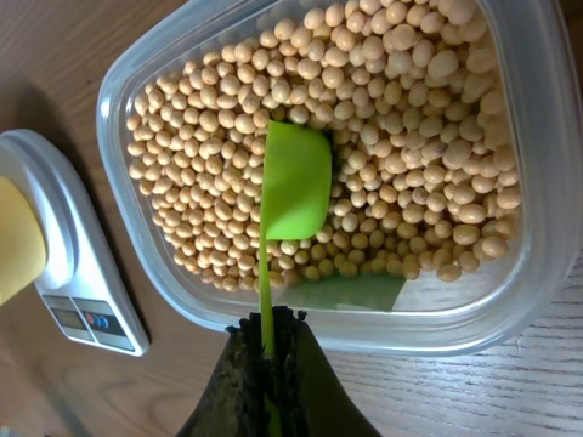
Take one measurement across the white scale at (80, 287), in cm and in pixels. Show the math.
Real size ≈ 21.8 cm
Edge pixels: (9, 131), (115, 351)
Size in the image = √((115 - 9)² + (351 - 131)²) = 244 px
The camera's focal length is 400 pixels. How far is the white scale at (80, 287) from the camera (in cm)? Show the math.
Depth = focal length × real size / size in the image = 400 × 21.8 / 244 = 35.7 cm
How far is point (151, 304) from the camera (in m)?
0.338
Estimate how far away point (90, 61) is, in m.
0.275
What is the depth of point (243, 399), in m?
0.065
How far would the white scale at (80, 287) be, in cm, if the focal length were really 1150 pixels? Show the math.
Depth = focal length × real size / size in the image = 1150 × 21.8 / 244 = 102.7 cm
